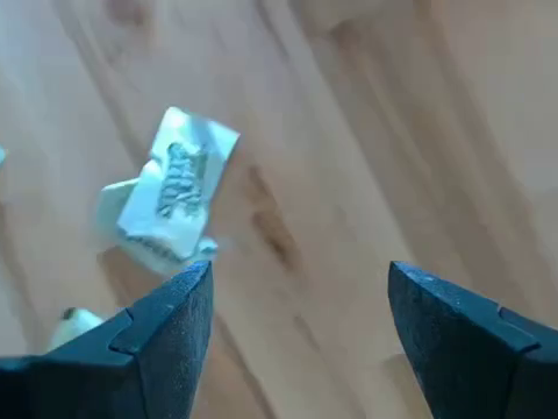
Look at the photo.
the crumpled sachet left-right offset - 5.3 cm to the left.
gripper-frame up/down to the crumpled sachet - 0.6 cm up.
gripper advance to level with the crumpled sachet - 6.0 cm.
